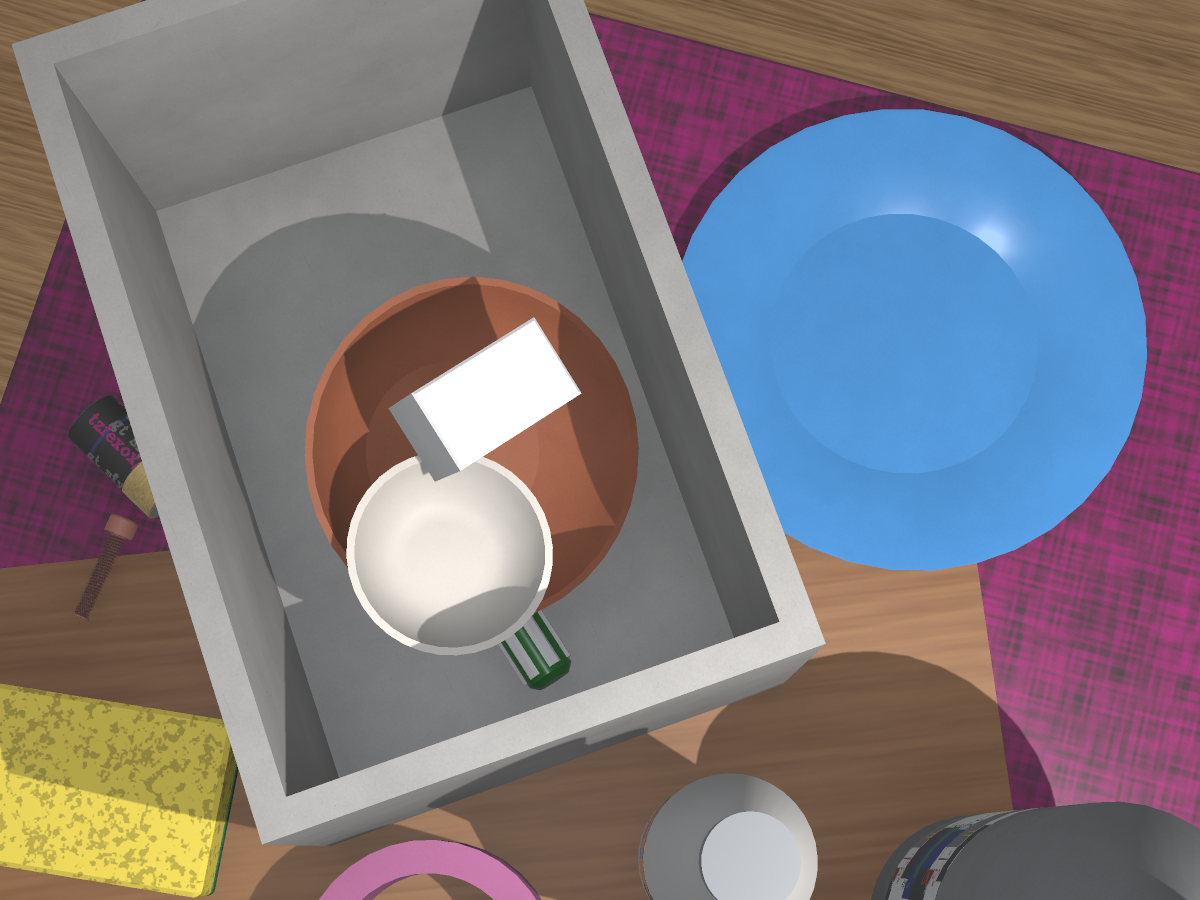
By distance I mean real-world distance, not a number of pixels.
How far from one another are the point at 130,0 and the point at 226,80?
0.907 meters

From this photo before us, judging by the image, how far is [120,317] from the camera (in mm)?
692

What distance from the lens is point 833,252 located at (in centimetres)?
86.9

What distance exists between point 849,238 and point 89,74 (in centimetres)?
33.3

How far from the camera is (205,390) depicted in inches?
32.57

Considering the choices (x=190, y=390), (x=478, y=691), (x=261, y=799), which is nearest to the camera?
(x=261, y=799)

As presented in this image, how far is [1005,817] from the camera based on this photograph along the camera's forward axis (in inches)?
26.46

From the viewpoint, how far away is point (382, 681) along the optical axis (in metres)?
0.833

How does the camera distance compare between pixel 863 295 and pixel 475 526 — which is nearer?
pixel 475 526

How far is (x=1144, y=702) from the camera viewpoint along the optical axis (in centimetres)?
83.4

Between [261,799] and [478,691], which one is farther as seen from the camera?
[478,691]

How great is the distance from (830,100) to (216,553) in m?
0.363

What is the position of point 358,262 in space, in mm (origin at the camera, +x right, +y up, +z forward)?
(-106, 83, 870)

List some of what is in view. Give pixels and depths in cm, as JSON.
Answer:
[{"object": "bolt", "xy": [93, 588], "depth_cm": 83.4}, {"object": "block", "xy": [485, 400], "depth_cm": 73.0}]

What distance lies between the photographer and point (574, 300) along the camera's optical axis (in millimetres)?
866

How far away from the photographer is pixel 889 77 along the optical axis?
1.605 metres

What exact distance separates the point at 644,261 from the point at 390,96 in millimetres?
198

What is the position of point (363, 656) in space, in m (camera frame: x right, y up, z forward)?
(-0.100, -0.087, 0.835)
